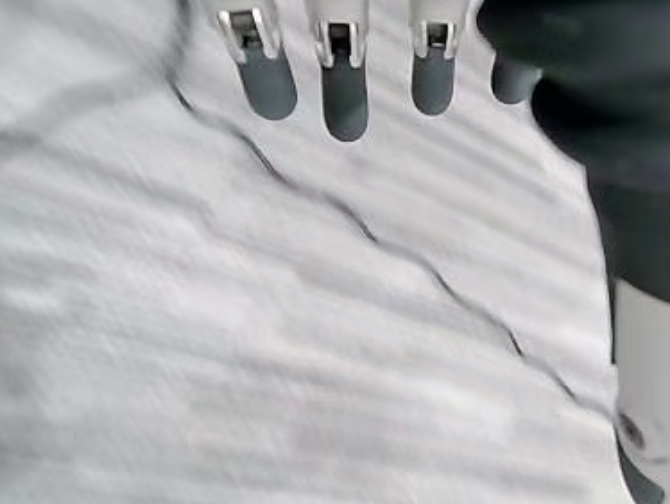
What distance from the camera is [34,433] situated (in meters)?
0.559

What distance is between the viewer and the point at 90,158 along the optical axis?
22.01 inches

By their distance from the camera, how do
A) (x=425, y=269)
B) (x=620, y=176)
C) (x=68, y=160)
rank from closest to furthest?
(x=620, y=176)
(x=68, y=160)
(x=425, y=269)

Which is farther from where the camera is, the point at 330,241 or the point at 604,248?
the point at 330,241

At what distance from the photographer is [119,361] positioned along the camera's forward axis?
0.577 meters

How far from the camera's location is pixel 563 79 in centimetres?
5.7

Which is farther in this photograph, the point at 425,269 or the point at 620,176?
the point at 425,269

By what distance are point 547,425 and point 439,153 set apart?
17.26 inches

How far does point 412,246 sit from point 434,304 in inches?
3.23

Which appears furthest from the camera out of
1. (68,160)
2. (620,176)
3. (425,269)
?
(425,269)

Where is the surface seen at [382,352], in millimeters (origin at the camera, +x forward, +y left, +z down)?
(677, -60, 123)

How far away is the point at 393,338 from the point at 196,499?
0.268 meters

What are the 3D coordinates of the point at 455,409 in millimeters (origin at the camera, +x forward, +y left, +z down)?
(719, -162, 210)

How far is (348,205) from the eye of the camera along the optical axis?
25.61 inches

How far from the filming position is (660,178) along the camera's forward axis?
2.06 inches

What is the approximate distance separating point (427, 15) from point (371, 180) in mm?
514

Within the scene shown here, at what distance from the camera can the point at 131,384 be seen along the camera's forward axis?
1.909ft

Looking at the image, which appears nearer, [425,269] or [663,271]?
[663,271]

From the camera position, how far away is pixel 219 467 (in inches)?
24.20

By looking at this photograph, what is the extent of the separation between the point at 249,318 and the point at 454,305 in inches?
10.39

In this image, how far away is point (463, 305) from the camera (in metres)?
0.714

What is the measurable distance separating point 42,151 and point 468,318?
506 mm

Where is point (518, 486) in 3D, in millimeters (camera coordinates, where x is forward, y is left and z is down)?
(767, -265, 339)
